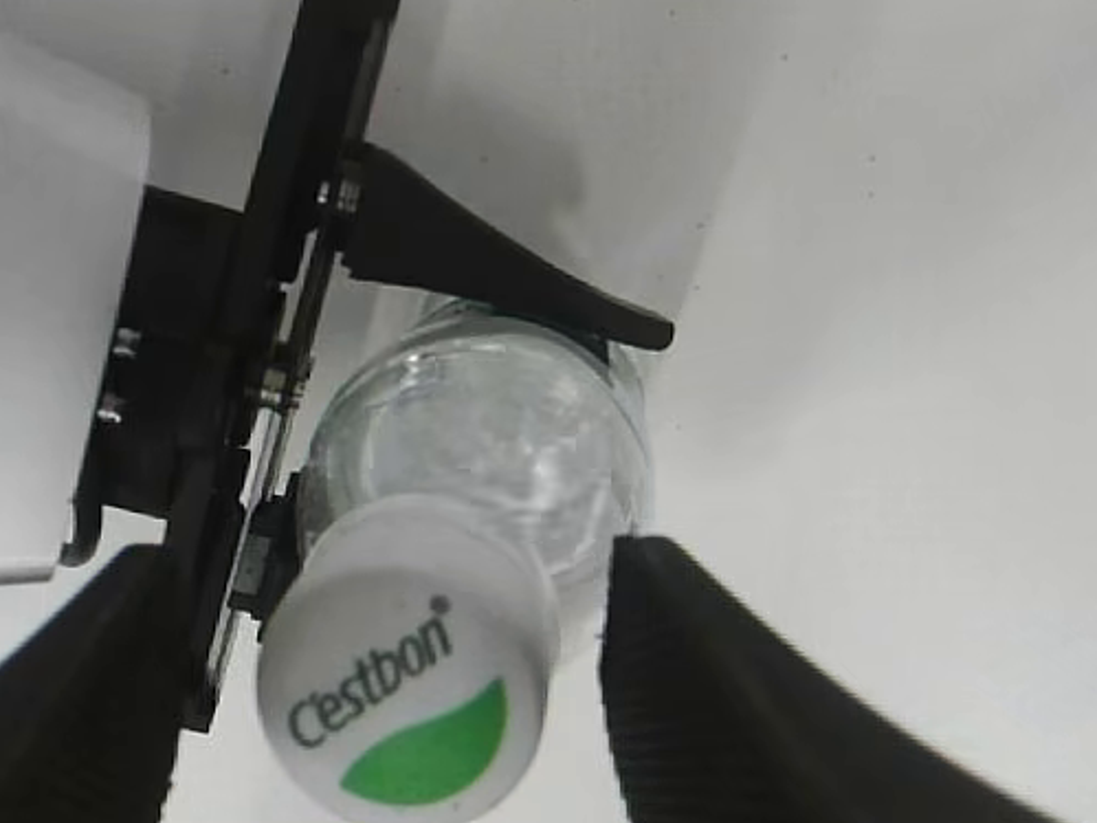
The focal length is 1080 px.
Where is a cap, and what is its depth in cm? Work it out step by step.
Location: (407, 659)
Edges: (327, 808), (497, 535)
Size in the image = √((497 − 327)² + (808 − 535)²) = 322 px
Physical size ≈ 3.5 cm
Distance from the camera = focal length × physical size ÷ size in the image = 1080 × 3.5 ÷ 322 = 11.7 cm
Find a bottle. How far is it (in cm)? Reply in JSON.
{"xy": [475, 476], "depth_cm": 15.8}
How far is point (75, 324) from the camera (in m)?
0.141
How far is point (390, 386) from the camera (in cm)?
17.4
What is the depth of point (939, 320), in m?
0.262
